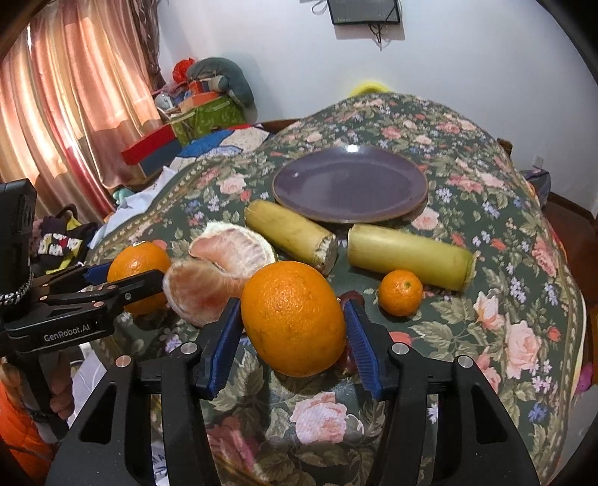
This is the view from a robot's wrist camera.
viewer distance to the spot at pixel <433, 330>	14 centimeters.
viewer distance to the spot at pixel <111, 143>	119 centimeters.
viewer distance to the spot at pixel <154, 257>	17 centimeters.
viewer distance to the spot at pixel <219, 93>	135 centimeters.
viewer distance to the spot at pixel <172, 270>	13 centimeters.
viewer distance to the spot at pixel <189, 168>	46 centimeters.
